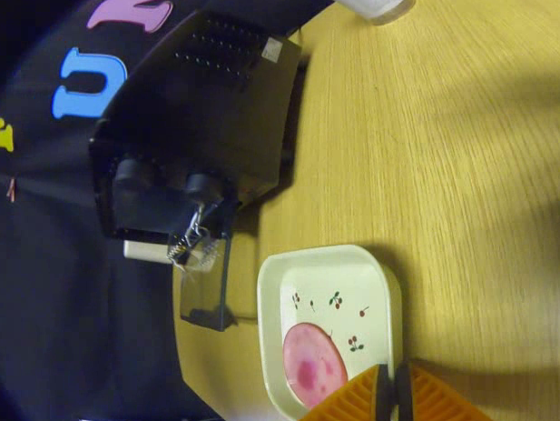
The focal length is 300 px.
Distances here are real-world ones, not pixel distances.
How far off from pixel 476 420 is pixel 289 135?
32.8 centimetres

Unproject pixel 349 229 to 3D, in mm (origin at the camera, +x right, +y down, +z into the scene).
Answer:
(48, 15, 202)

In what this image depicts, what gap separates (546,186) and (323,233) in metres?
0.16

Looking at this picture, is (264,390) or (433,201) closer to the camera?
(433,201)

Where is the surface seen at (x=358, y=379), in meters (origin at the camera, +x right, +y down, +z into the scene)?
(0.031, 0.092, 0.117)

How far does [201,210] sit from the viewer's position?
31.0 centimetres

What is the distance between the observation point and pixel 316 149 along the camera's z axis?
0.881 feet

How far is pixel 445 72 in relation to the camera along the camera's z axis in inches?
6.13

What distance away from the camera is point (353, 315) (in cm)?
16.8

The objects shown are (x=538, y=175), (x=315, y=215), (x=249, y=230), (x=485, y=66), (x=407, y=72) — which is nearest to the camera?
(x=538, y=175)

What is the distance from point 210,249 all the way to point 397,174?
245 millimetres

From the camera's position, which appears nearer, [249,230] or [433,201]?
[433,201]

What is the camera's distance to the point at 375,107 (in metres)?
0.21

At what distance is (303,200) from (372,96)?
0.384ft

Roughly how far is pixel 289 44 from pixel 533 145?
1.090 feet

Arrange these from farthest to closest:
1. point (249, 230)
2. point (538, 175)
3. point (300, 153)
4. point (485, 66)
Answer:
point (249, 230) > point (300, 153) > point (485, 66) > point (538, 175)

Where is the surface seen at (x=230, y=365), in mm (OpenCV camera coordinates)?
(-90, 237, 367)

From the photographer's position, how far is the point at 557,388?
2.31 inches

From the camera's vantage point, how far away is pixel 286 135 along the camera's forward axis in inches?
13.28

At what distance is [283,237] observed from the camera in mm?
284

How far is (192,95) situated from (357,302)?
23.5 cm

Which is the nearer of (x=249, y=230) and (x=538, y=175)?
(x=538, y=175)

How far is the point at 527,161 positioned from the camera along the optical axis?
9.9cm
